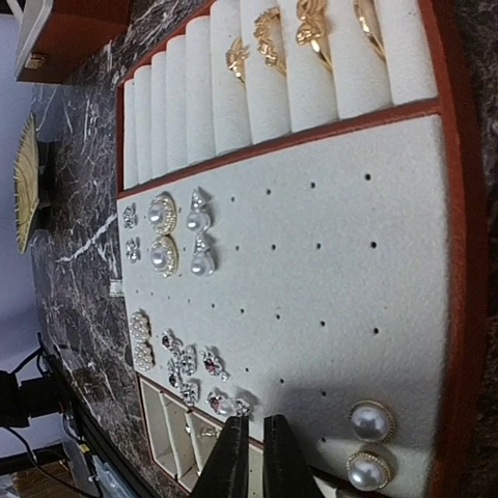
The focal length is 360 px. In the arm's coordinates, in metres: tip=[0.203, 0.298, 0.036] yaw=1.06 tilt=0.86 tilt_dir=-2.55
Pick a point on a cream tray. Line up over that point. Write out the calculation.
Cream tray: pixel (460, 228)
Spot straight below the gripper: (271, 422)
Gap right in the picture ~ 0.048 m
Gap up in the picture ~ 0.058 m
Picture right, in the arm's axes = (cos(yaw), sin(yaw)) = (cos(1.06), sin(1.06)) = (0.489, 0.872)
Picture up, in the arm's axes = (-sin(yaw), cos(yaw)) = (-0.872, 0.489)
Move = gap right * picture right + gap up * picture up = 0.048 * (0.489, 0.872) + 0.058 * (-0.872, 0.489) = (-0.027, 0.070) m
Target = tip + move = (0.203, 0.298) + (-0.027, 0.070) = (0.176, 0.368) m
Distance to move = sqrt((-0.027)**2 + 0.070**2) = 0.075 m
Lined up already (within 0.02 m)? 0.075 >= 0.02, so no
